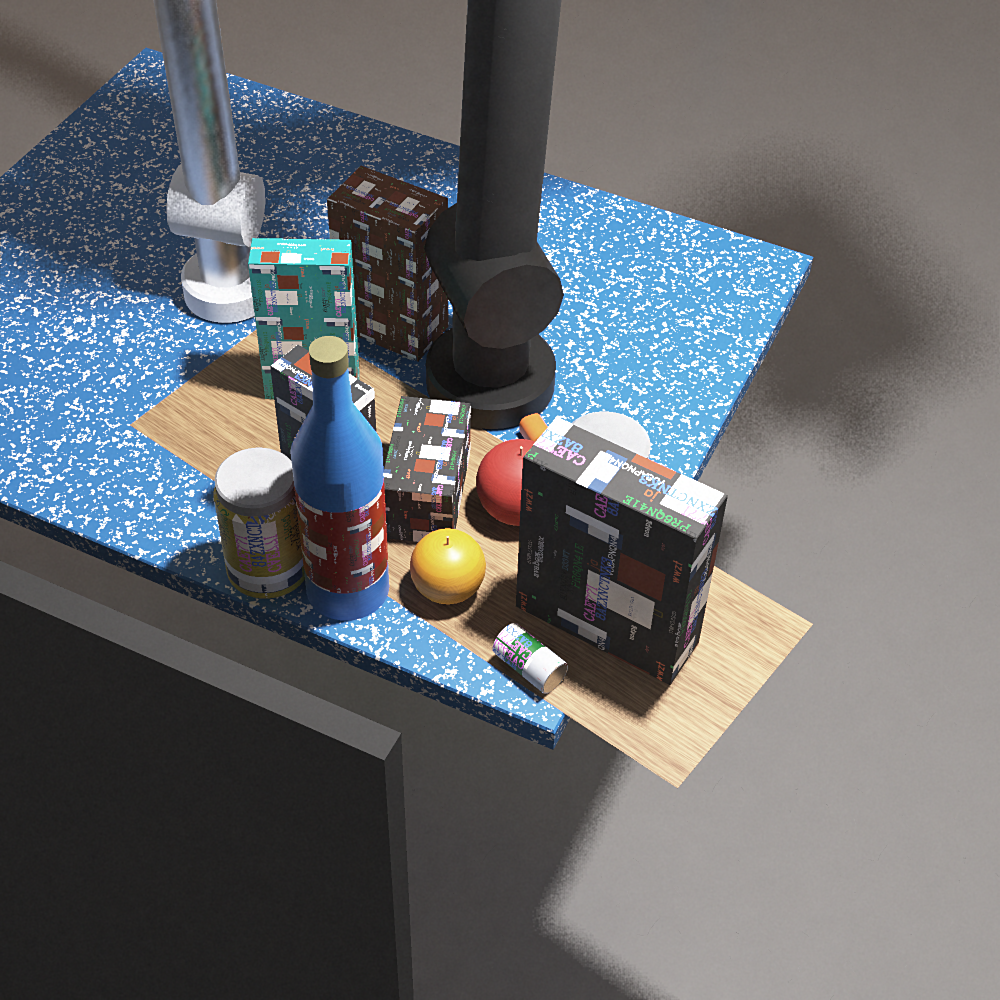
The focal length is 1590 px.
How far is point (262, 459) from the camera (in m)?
1.391
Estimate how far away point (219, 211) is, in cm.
159.4
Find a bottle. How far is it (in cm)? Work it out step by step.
Location: (340, 494)
Edges: (294, 480), (383, 475)
Size in pixels = sqrt((383 - 294)**2 + (480 - 475)**2) = 89 px
True size ~ 7.3 cm
Distance from the camera = focal length * true size / size in pixels = 1590 * 7.3 / 89 = 130.4 cm
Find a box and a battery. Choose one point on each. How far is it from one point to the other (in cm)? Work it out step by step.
Box: pixel (301, 297), depth ~ 151.5 cm
Battery: pixel (530, 658), depth ~ 137.9 cm
Difference in the image plane ~ 39.3 cm
Depth difference = 151.5 - 137.9 = 13.6 cm
Total distance = sqrt(difference in the image plane**2 + depth difference**2) = sqrt(39.3**2 + 13.6**2) = 41.6 cm
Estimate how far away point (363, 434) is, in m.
1.297
